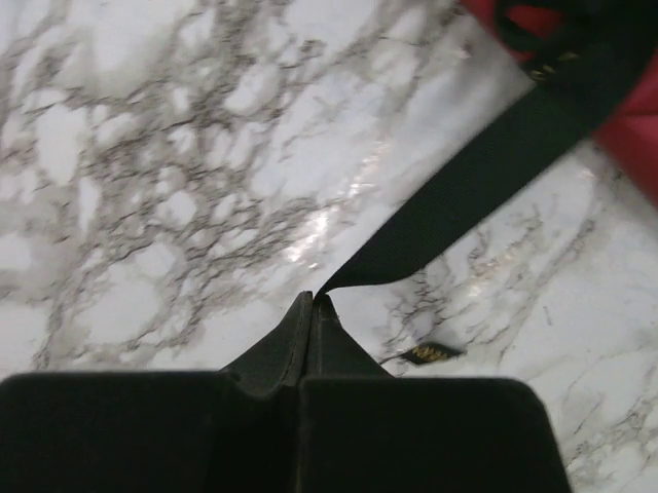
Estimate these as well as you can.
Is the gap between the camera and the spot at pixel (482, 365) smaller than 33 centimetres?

Yes

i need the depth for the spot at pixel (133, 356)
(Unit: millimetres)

About 307 millimetres from the camera.

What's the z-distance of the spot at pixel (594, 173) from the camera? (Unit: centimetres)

Close to 21.3 centimetres.

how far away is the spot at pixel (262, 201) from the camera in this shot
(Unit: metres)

That's 0.255 metres.

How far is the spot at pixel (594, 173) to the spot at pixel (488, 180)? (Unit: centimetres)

Somewhere around 5.6 centimetres.

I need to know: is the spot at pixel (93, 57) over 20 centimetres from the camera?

Yes

